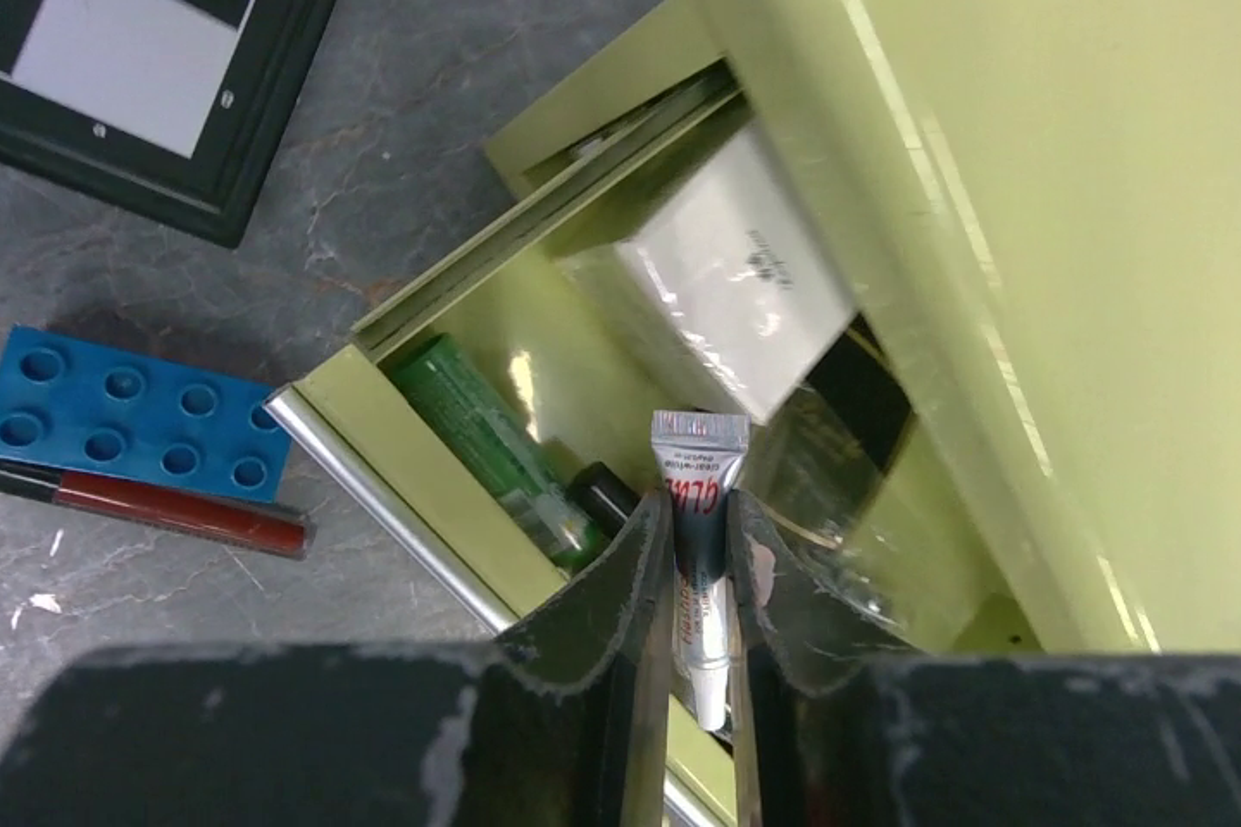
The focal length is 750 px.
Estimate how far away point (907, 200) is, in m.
0.14
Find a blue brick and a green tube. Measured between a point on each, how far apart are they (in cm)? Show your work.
Blue brick: pixel (109, 412), depth ~ 18.4 cm
Green tube: pixel (440, 383), depth ~ 17.6 cm
Difference in the image plane ~ 8.7 cm
Depth difference = 18.4 - 17.6 = 0.8 cm
Total distance = sqrt(difference in the image plane**2 + depth difference**2) = sqrt(8.7**2 + 0.8**2) = 8.7 cm
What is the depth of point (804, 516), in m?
0.23
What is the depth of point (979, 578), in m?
0.30
